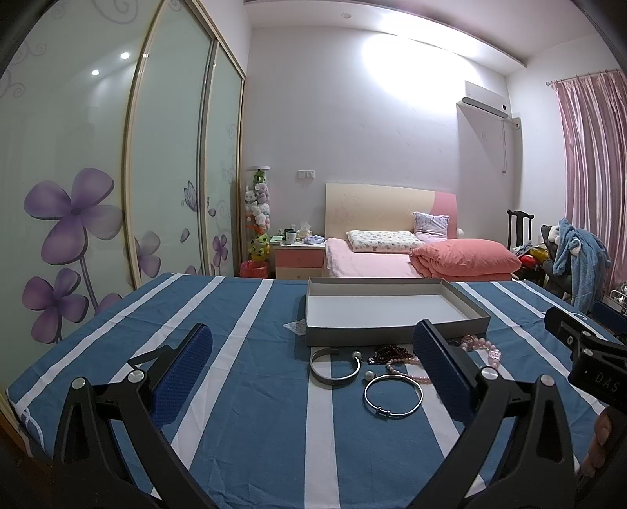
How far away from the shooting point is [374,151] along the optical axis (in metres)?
2.287

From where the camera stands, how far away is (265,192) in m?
2.215

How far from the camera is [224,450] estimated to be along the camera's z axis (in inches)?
6.26

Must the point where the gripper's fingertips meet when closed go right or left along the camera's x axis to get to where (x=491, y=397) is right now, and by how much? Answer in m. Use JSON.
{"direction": "right", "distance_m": 0.054}

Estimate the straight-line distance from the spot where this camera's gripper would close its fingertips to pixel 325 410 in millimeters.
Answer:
163

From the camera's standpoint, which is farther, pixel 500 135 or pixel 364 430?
pixel 500 135

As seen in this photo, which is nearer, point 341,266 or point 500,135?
point 341,266

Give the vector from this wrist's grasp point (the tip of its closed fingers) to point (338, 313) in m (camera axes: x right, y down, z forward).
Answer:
(0.048, 0.074, 0.310)

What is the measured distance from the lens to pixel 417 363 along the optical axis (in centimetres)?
29.0

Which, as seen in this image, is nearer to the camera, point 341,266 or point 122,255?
point 122,255

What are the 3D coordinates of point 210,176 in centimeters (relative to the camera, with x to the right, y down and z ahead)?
(-77.1, -58.4, 164.0)

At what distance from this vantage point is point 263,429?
0.192 metres

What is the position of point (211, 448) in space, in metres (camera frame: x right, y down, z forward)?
(-0.096, 0.184, 0.158)

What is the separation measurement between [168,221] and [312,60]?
226.5cm

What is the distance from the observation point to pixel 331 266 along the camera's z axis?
5.771 feet

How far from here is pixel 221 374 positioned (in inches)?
10.46

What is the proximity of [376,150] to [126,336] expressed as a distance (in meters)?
2.516

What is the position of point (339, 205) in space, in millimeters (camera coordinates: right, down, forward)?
(264, -481, 2354)

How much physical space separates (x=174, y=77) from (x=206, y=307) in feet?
4.399

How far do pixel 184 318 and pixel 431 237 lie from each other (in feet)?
7.501

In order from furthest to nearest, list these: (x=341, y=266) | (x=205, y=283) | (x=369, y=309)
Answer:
(x=341, y=266), (x=205, y=283), (x=369, y=309)

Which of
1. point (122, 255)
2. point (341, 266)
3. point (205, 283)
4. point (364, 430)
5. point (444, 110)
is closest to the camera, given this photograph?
point (364, 430)

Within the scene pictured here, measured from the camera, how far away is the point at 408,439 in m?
0.173

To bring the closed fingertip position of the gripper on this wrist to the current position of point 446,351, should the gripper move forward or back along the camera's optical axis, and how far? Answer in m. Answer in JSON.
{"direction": "back", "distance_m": 0.053}

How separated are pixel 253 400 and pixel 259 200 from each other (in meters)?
2.141

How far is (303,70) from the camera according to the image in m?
2.059

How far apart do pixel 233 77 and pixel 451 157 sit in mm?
2469
